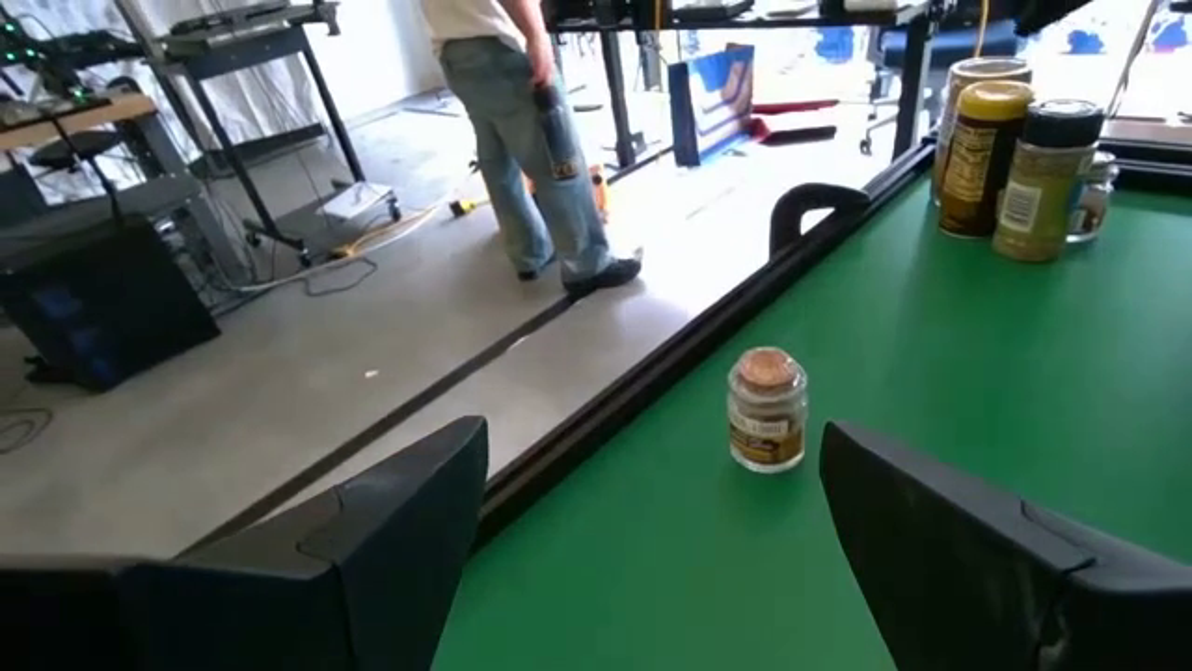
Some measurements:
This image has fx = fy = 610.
Prompt: Does nudging the small tan-lidded jar at pixel (x=768, y=379) on its right side, as the camera sees it, move it closer or farther, relative to the lid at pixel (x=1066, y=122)?
(A) farther
(B) closer
Response: (A)

Prompt: Reading the picture like a line of English text, which of the small tan-lidded jar at pixel (x=768, y=379) or the lid would you reach first?
(A) the small tan-lidded jar
(B) the lid
Response: (A)

Prompt: In a coordinate system for this image where y increases upward, would the lid get a higher y value than the small tan-lidded jar at pixel (x=768, y=379)?
(A) no
(B) yes
Response: (B)

Prompt: If a crop mistakenly cut the yellow-lidded spice jar at pixel (x=995, y=101) out of the photo, which half was kept, right or left?
(A) left
(B) right
Response: (A)

